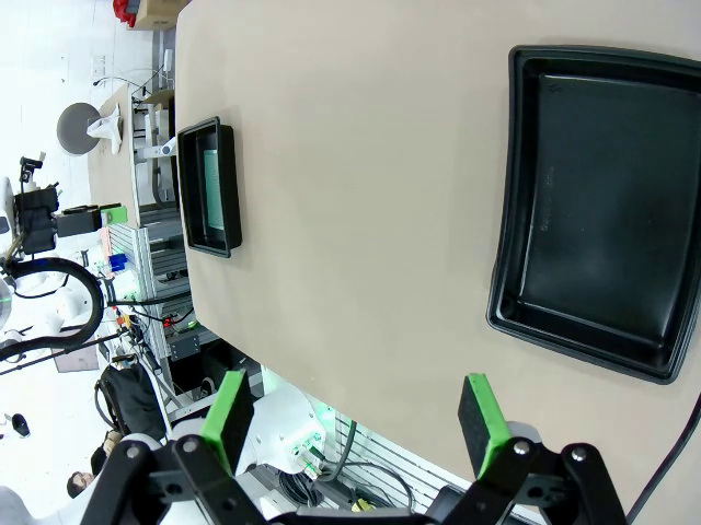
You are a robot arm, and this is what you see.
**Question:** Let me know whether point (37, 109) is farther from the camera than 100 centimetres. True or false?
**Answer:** true

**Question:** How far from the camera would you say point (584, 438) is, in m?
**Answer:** 0.25 metres

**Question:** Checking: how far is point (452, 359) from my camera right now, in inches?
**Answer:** 13 inches

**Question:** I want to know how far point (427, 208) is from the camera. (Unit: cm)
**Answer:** 31 centimetres

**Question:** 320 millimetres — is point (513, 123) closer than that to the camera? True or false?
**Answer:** true

